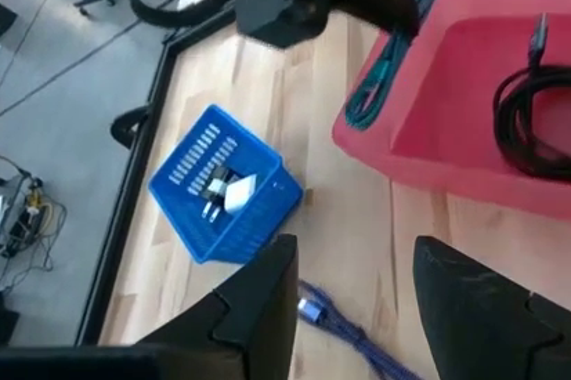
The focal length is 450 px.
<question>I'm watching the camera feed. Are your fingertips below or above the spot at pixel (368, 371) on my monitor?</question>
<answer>Above</answer>
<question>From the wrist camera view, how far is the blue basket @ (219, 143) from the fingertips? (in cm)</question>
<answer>About 40 cm</answer>
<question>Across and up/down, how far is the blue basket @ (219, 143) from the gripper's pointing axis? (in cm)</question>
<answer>12 cm left, then 8 cm down</answer>
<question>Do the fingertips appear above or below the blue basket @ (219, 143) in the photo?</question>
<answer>Below</answer>
